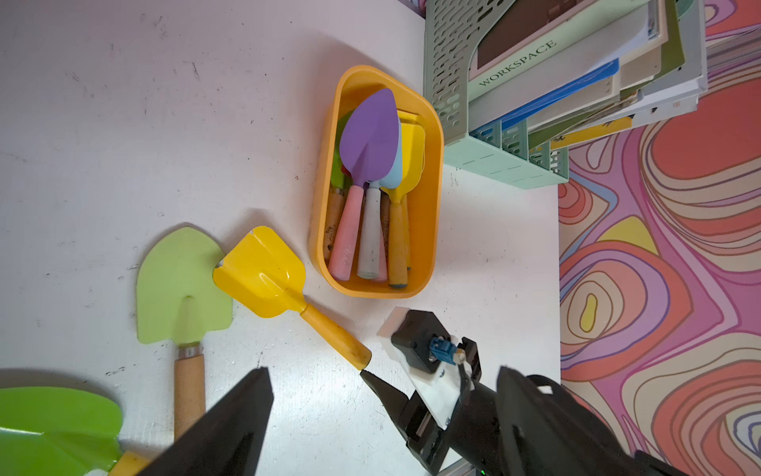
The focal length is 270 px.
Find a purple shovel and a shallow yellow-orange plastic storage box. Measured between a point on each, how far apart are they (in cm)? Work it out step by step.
Purple shovel: pixel (368, 144), depth ≈ 32.3 cm
Shallow yellow-orange plastic storage box: pixel (363, 80), depth ≈ 31.6 cm
Gap in the image plane ≈ 6.9 cm
Depth gap = 32.3 − 31.6 = 0.7 cm
Distance = √(gap in the image plane² + depth gap²) = √(6.9² + 0.7²) = 6.9 cm
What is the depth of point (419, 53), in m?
0.440
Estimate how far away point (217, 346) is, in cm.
26.8
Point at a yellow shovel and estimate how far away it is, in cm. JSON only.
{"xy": [260, 273], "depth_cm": 28.3}
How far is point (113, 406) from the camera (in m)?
0.218
